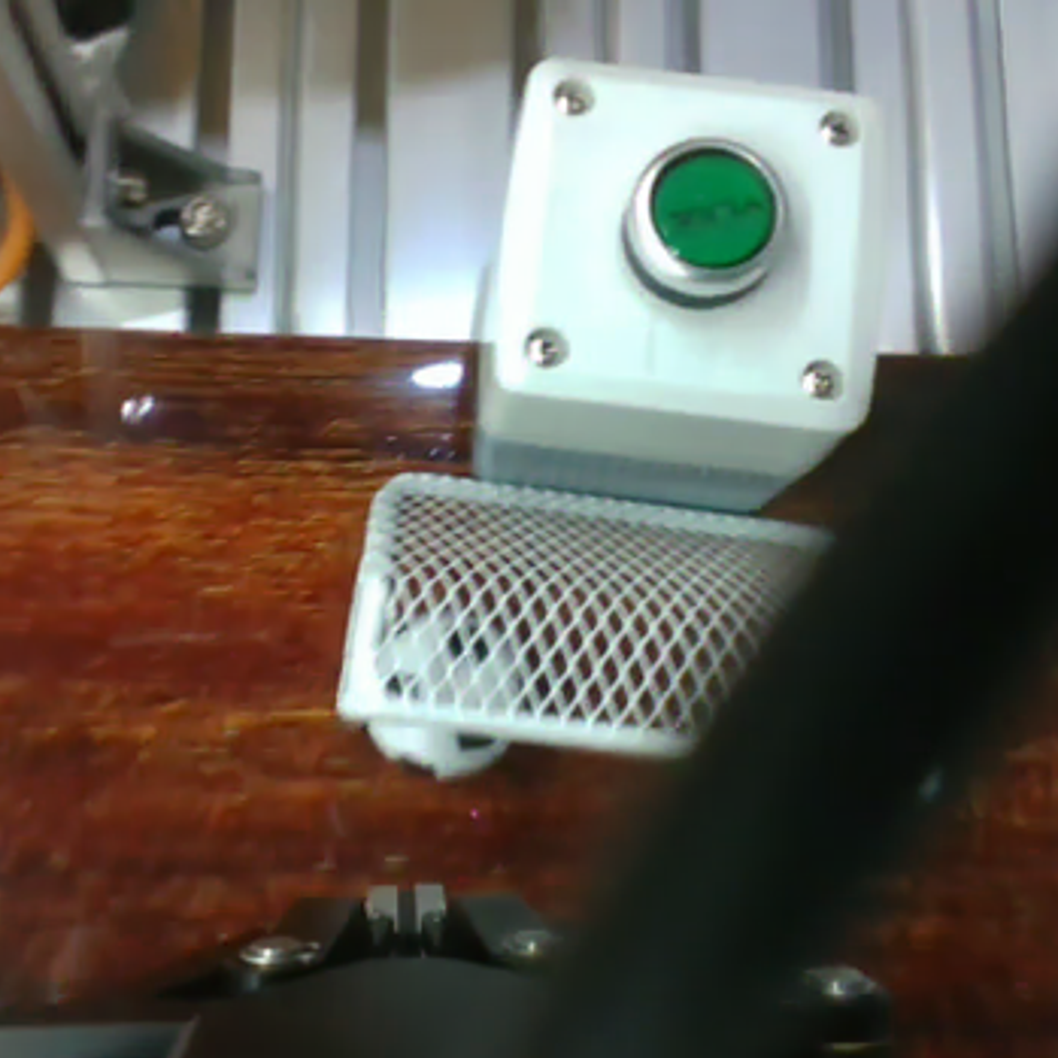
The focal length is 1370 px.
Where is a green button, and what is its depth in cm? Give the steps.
Pixel: (713, 198)
Edges: (653, 209), (777, 209)
Size in pixels = 777 − 653 = 124 px
Physical size ≈ 2.3 cm
Depth = focal length × physical size ÷ size in pixels = 1370 × 2.3 ÷ 124 = 25.4 cm
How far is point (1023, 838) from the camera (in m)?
0.317
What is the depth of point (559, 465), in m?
0.304
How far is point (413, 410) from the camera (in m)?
0.330
